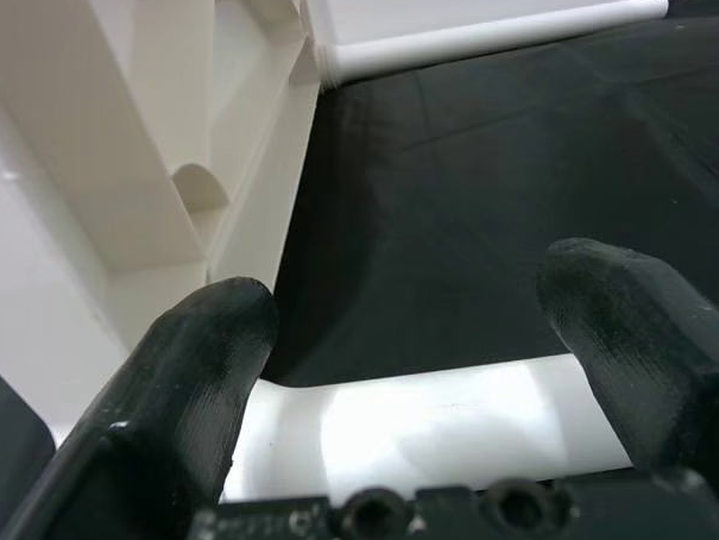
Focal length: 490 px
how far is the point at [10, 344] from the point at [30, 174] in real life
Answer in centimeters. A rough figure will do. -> approx 4 cm
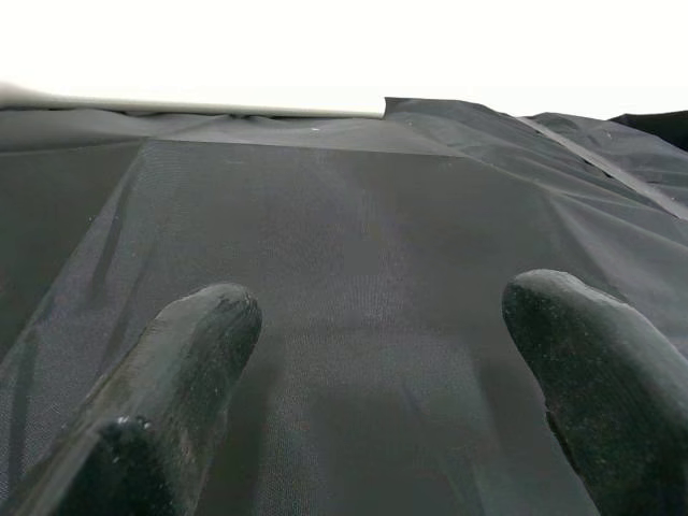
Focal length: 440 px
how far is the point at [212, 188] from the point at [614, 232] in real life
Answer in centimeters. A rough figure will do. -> approx 20 cm
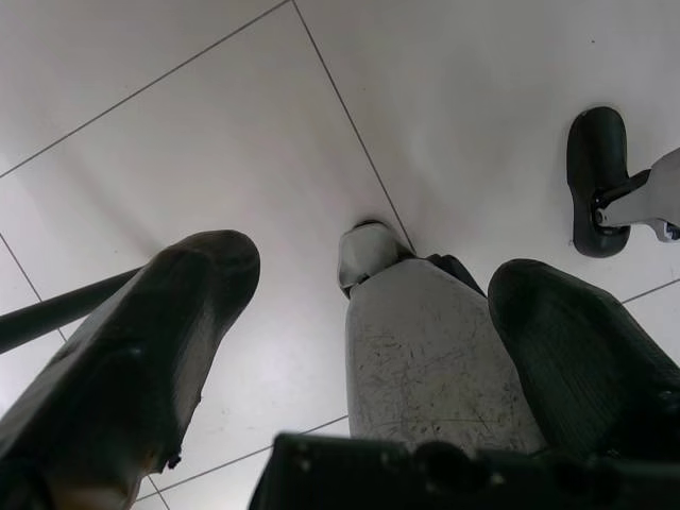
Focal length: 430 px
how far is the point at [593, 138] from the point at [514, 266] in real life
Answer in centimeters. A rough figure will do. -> approx 53 cm
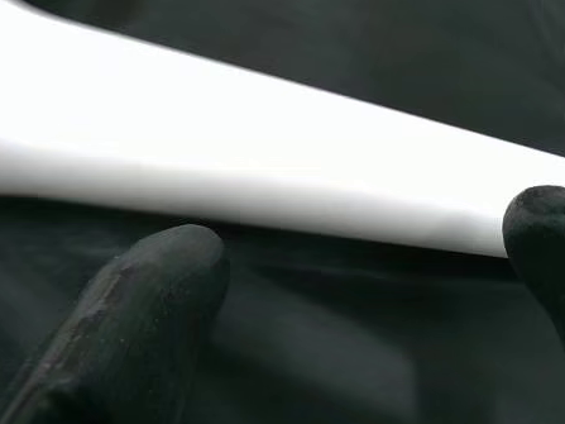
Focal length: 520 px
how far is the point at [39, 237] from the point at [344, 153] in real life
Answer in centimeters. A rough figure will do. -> approx 7 cm
